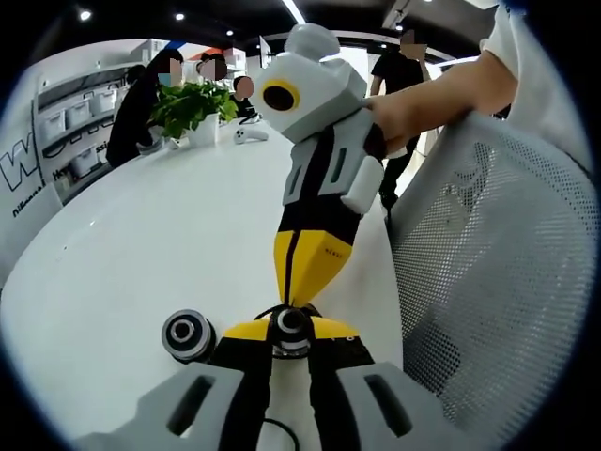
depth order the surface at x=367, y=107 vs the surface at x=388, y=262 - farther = the surface at x=388, y=262
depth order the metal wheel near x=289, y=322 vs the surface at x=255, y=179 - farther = the surface at x=255, y=179
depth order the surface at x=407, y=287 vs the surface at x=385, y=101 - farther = the surface at x=407, y=287
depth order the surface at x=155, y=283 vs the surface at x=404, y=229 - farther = the surface at x=404, y=229
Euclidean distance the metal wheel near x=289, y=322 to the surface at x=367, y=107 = 6.9 in
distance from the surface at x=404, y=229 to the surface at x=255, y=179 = 10.7 in
